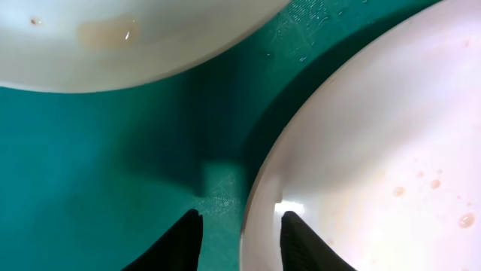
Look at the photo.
The side of the gripper that the plate near (376, 135) is on is the right.
For alignment with the tray near (113, 150), the direction of travel is left.
To be aimed dead at the plate near (376, 135), I should move in my camera view up.
To line up on the tray near (113, 150), the camera view shows the gripper should go up.
